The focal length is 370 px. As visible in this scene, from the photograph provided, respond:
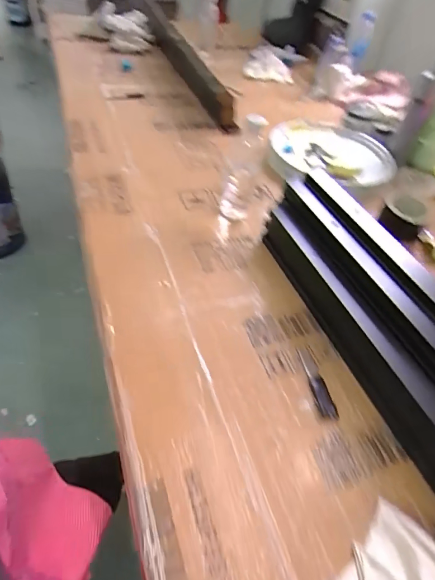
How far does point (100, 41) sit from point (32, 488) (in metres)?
1.270

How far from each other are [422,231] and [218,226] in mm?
385

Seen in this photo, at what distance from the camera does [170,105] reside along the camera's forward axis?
1.004m

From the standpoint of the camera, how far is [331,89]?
1114 millimetres

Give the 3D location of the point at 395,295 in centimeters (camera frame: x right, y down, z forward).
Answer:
(25.6, 0.8, 53.0)

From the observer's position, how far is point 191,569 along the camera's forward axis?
336 mm

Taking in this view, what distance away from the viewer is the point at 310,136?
0.884 metres

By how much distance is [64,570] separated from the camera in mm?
455

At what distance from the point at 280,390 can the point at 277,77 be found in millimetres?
1082

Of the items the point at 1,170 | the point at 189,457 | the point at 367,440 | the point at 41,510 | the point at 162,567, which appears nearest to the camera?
the point at 162,567

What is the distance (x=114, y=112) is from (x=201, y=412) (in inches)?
34.12

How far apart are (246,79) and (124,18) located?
41.6 centimetres

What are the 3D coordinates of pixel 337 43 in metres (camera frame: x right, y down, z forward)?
(0.352, -0.723, 1.078)

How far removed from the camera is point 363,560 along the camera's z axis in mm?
356

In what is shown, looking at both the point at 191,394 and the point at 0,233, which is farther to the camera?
the point at 0,233

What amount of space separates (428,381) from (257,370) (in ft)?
0.763

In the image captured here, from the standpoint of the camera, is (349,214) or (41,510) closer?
(41,510)

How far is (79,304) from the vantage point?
60.33 inches

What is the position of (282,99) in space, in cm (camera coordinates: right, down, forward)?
(20.2, -59.1, 113.7)

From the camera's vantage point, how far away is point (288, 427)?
452 mm

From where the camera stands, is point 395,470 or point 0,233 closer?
point 395,470

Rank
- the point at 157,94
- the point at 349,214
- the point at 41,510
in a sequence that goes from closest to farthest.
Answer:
the point at 41,510 → the point at 349,214 → the point at 157,94

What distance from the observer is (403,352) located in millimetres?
524
